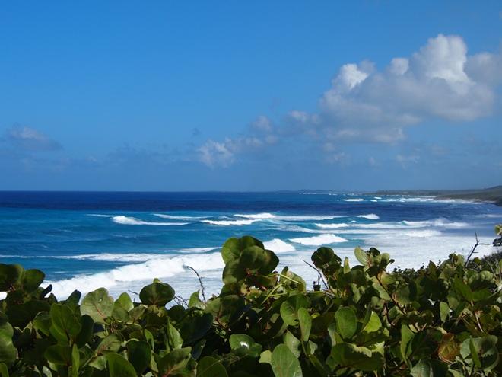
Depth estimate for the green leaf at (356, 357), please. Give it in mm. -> Approximately 2154 millimetres.
